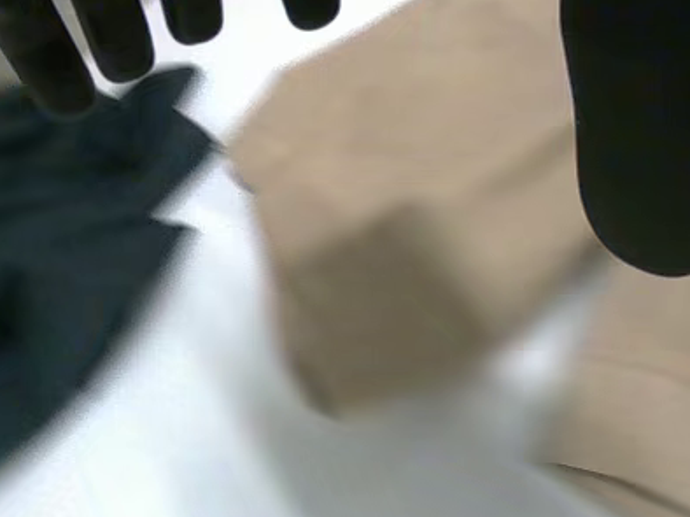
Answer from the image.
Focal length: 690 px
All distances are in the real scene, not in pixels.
How far is point (x=65, y=304) away from point (x=195, y=242)? Answer: 0.075 m
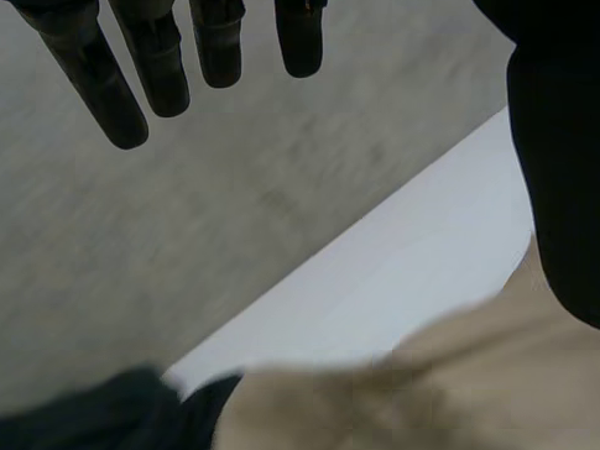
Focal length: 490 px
How far is point (x=267, y=66) away from point (x=442, y=118)? Answer: 0.312 m
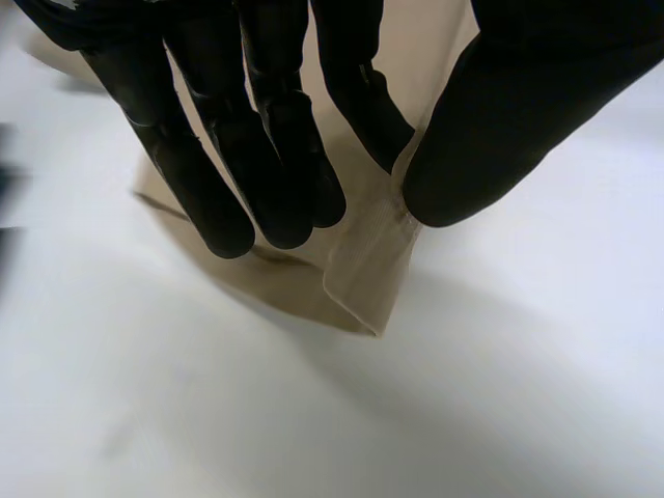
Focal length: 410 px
How far is point (x=126, y=365) away from point (x=73, y=313)? Answer: 0.066 m
